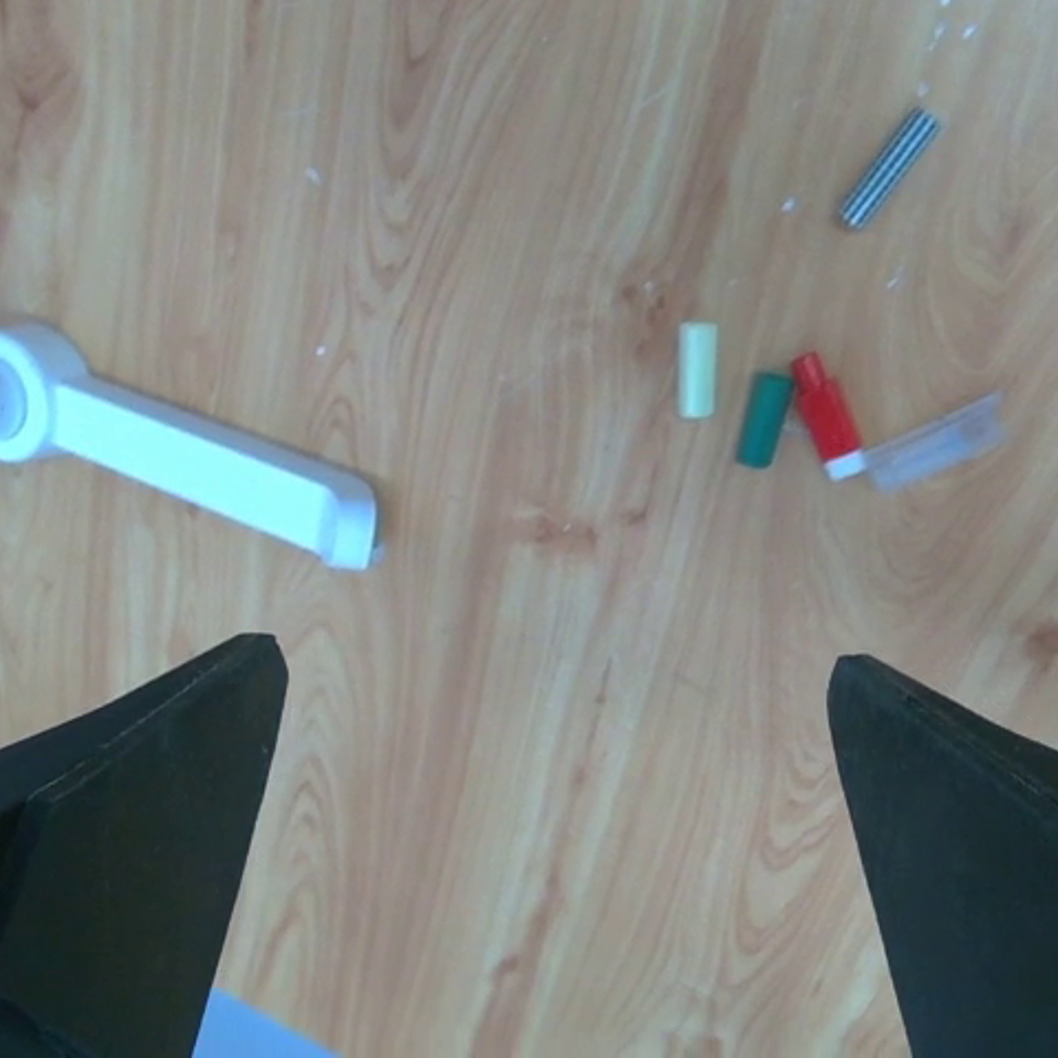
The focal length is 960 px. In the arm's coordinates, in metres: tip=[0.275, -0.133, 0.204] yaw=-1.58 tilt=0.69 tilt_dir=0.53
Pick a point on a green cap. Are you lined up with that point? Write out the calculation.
Green cap: at (768, 402)
Going straight down, the gripper lands at: (780, 445)
Gap right in the image ≈ -0.004 m
Gap up in the image ≈ 0.014 m
Image right, in the arm's axes = (cos(yaw), sin(yaw)) = (cos(-1.58), sin(-1.58)) = (-0.009, -1.000)
Image up, in the arm's axes = (-sin(yaw), cos(yaw)) = (1.000, -0.009)
Move = gap right · image right + gap up · image up = -0.004 · (-0.009, -1.000) + 0.014 · (1.000, -0.009) = (0.014, 0.004) m
Target = tip + move = (0.275, -0.133) + (0.014, 0.004) = (0.289, -0.129) m
Distance to move = √(0.014² + 0.004²) = 0.015 m
Lined up (within 0.02 m)? 0.015 < 0.02, so yes
